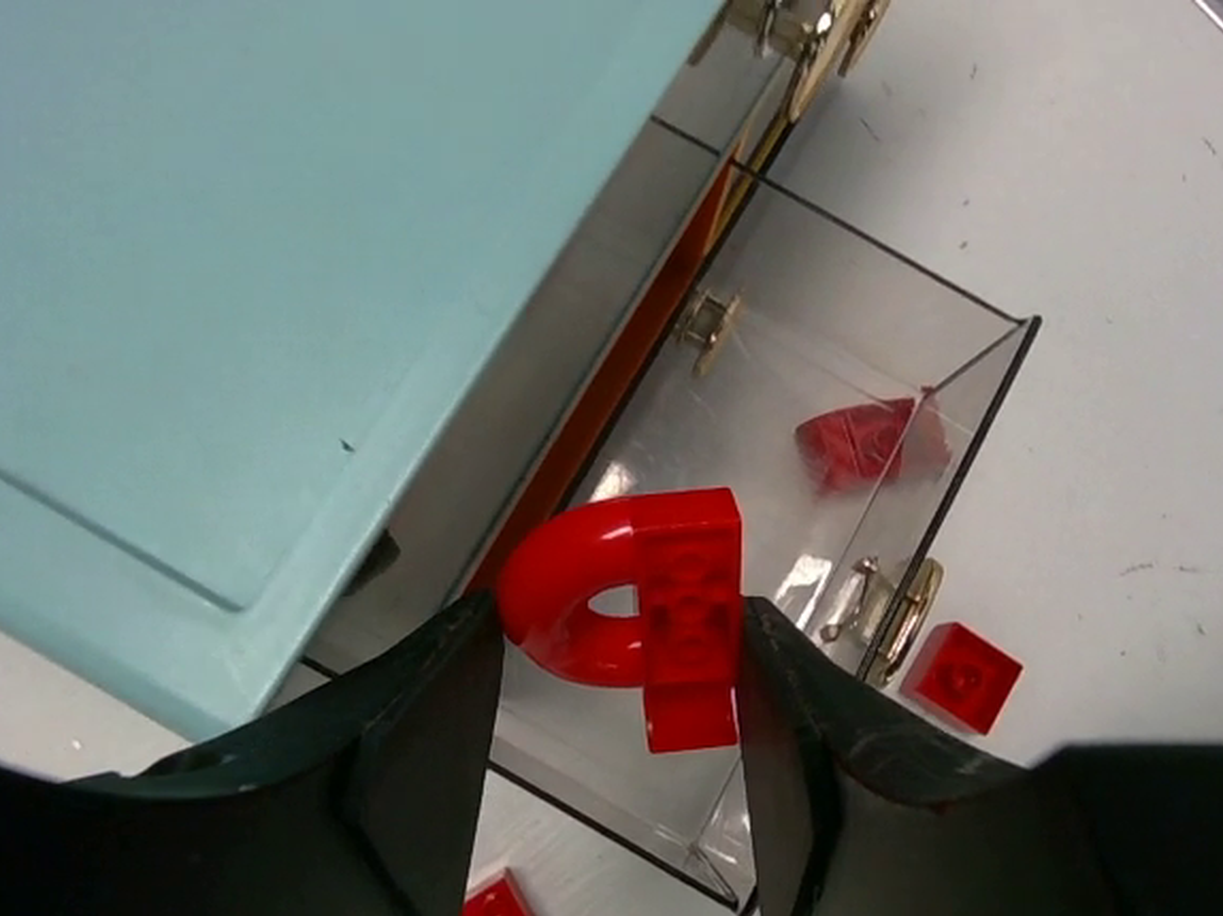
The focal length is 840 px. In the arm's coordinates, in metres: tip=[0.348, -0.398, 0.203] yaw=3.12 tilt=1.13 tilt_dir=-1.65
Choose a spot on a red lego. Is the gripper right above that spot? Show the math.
Red lego: at (964, 676)
Where the gripper would land: (616, 613)
Error right in the image ~ 0.149 m
Error up in the image ~ -0.001 m
Image right, in the arm's axes = (cos(yaw), sin(yaw)) = (cos(3.12), sin(3.12)) = (-1.000, 0.022)
Image up, in the arm's axes = (-sin(yaw), cos(yaw)) = (-0.022, -1.000)
Move = error right * image right + error up * image up = 0.149 * (-1.000, 0.022) + (-0.001) * (-0.022, -1.000) = (-0.149, 0.004) m
Goal = tip + move = (0.348, -0.398) + (-0.149, 0.004) = (0.199, -0.394) m
Length of the move = sqrt((-0.149)**2 + 0.004**2) = 0.149 m
Lined up (within 0.02 m)? 0.149 >= 0.02, so no
